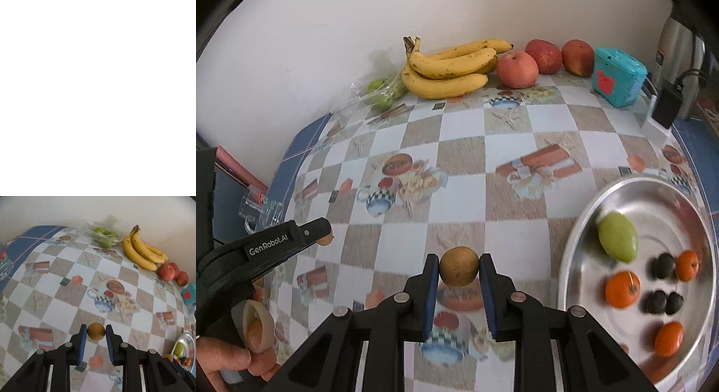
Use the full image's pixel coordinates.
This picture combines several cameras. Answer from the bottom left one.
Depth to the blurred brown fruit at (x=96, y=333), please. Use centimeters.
11.0 cm

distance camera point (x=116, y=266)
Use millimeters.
286 mm

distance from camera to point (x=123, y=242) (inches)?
12.1 in

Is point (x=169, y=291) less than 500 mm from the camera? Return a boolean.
true

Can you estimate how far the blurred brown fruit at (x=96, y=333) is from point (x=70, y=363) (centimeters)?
5.5 cm

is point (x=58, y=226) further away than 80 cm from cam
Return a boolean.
false

